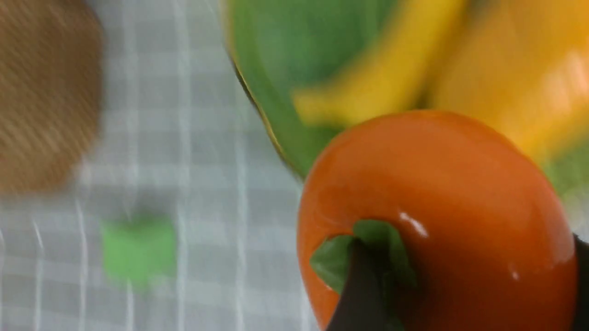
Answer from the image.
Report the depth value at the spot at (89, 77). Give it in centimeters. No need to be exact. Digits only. 32
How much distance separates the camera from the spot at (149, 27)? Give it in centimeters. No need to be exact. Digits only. 34
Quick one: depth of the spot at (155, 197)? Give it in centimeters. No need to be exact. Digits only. 33
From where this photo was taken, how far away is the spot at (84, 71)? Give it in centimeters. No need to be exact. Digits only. 32
